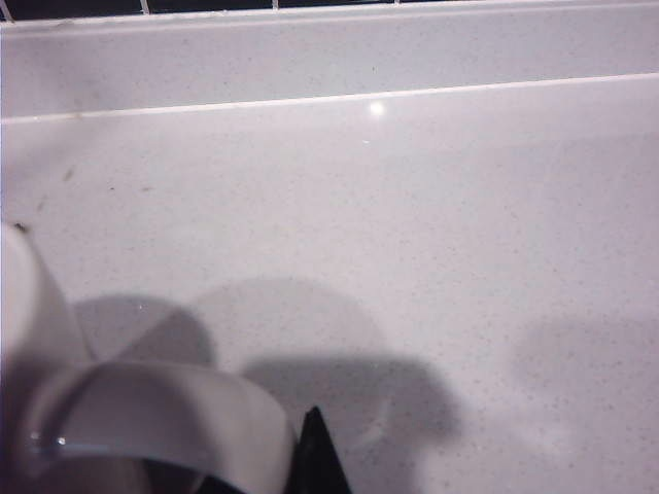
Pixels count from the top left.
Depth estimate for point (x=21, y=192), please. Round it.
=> 25 cm
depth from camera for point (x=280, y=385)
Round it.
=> 17 cm
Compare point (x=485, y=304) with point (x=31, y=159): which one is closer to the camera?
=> point (x=485, y=304)
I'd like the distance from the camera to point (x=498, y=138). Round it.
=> 29 cm
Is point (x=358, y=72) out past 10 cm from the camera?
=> yes
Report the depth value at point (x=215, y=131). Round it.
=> 30 cm
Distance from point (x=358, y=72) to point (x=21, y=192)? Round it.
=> 21 cm
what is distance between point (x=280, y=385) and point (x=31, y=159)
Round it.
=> 21 cm
